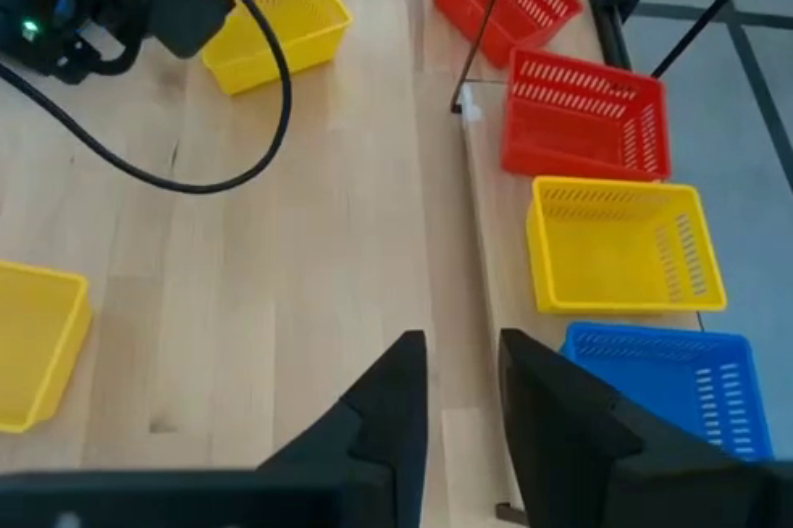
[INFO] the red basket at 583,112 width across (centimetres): 14.7
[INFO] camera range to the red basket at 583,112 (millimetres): 536
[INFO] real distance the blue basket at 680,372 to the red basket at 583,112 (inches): 10.6
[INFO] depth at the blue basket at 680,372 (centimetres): 45.0
